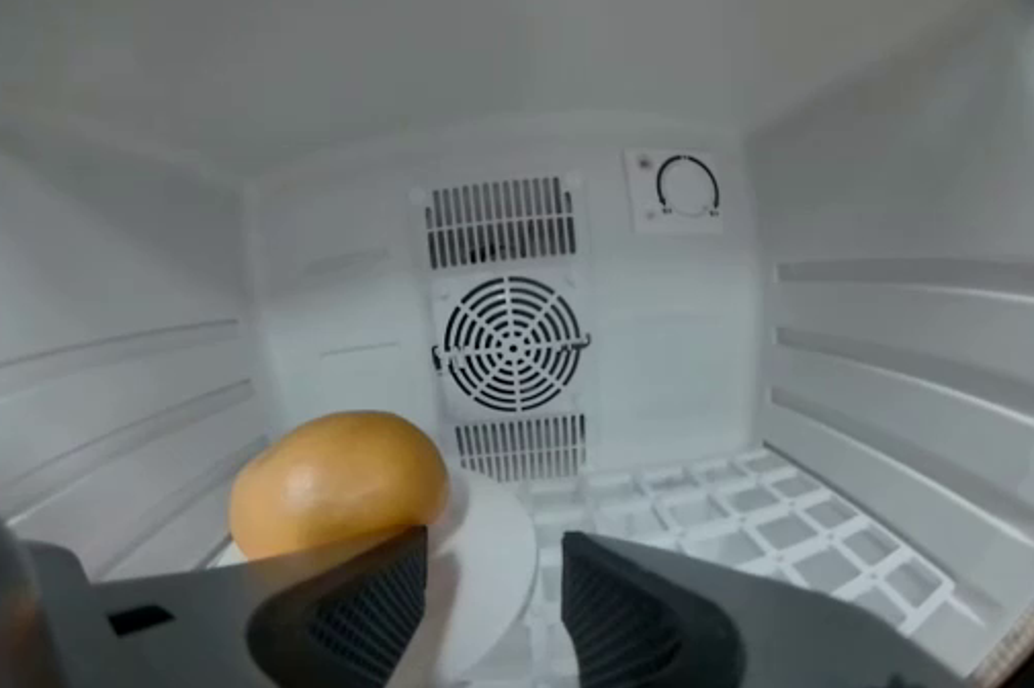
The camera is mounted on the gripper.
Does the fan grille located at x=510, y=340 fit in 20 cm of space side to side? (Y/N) Y.
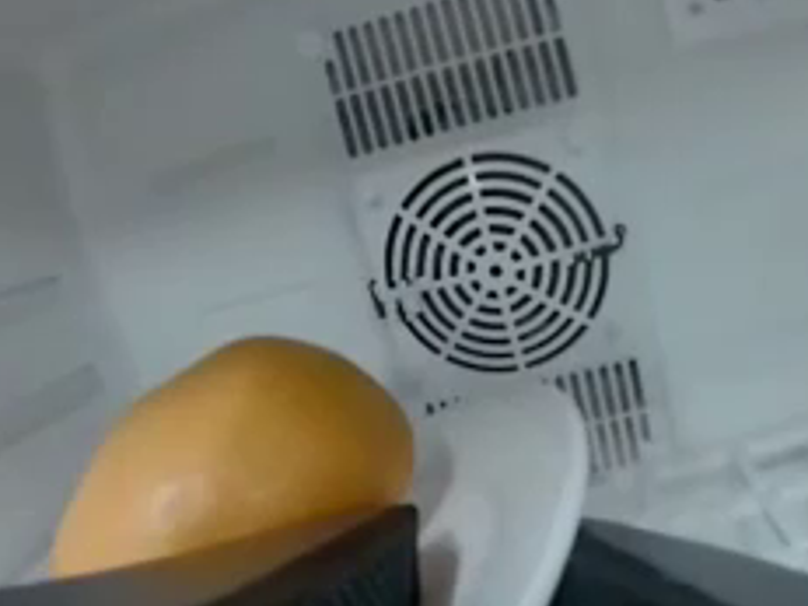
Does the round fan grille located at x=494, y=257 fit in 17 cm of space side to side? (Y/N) Y.
